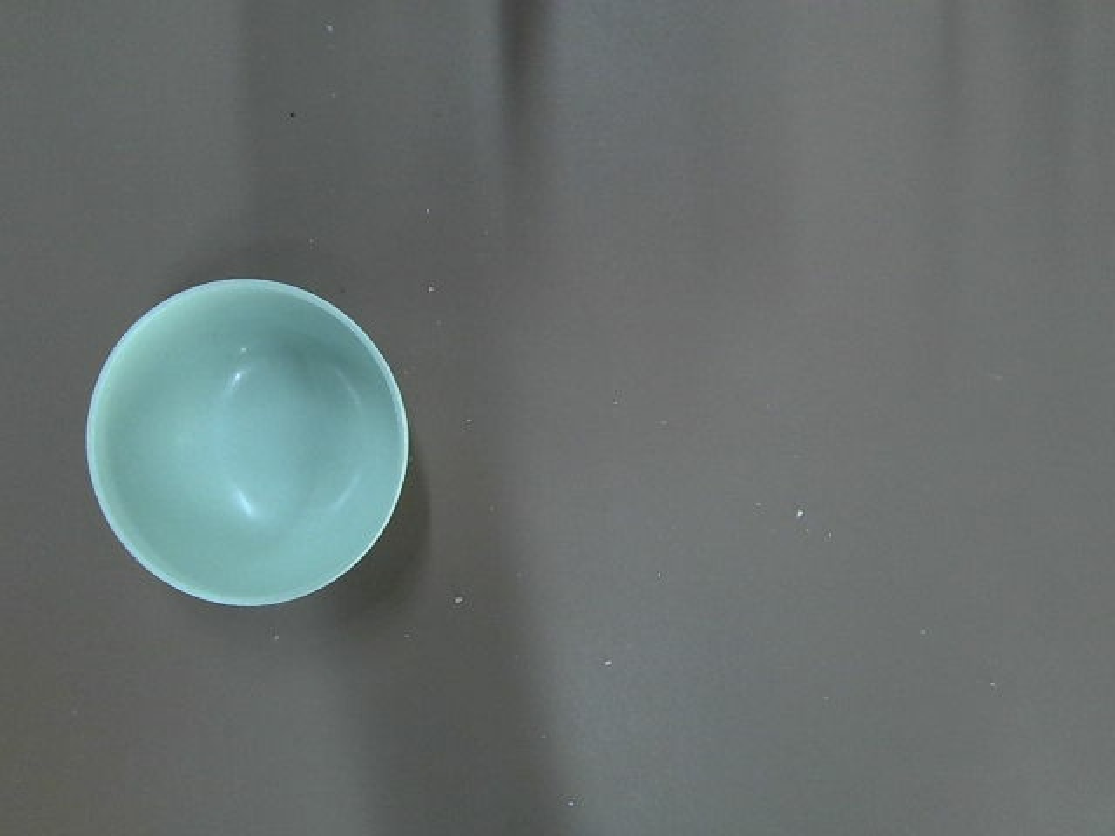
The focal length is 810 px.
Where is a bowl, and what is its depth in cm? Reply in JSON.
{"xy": [246, 431], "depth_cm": 38.1}
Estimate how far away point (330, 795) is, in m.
0.40
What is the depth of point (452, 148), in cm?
37.8
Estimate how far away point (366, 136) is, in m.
0.38
